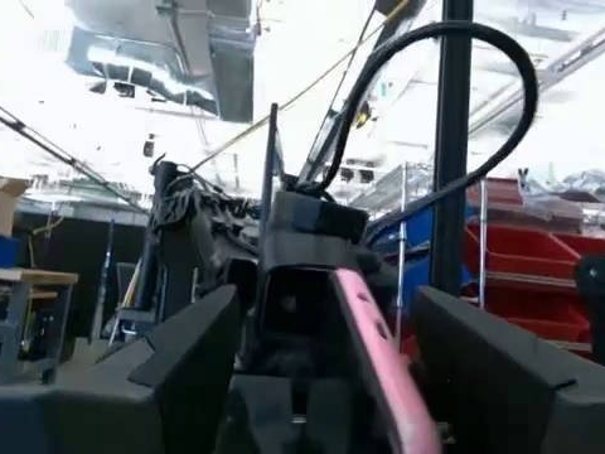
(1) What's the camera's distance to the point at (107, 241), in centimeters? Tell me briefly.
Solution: Looking through the camera, the point at (107, 241) is about 456.9 cm away.
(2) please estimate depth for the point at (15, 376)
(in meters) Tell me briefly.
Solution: The point at (15, 376) sits 2.404 m from the camera.
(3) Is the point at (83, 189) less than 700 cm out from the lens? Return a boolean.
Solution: true
